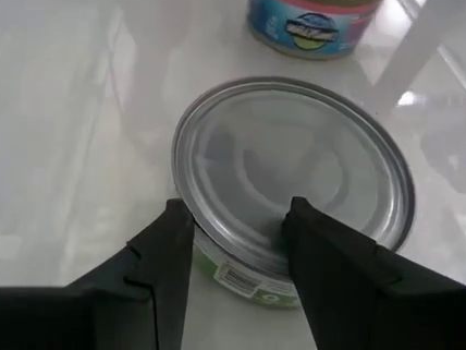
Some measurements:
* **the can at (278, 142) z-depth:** 0.128m
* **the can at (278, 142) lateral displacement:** 0.016m right
